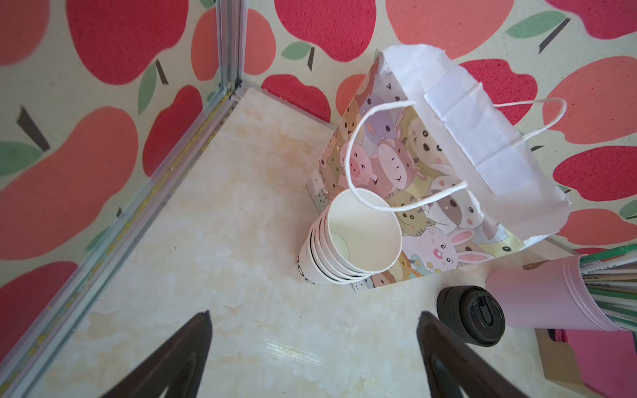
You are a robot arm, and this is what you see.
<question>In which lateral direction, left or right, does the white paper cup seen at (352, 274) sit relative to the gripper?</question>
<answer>Right.</answer>
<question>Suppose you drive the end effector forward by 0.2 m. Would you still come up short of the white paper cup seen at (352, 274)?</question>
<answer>No.</answer>
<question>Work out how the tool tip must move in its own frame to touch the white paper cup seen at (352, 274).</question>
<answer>Right: 0.041 m, down: 0.089 m, forward: 0.113 m.</answer>
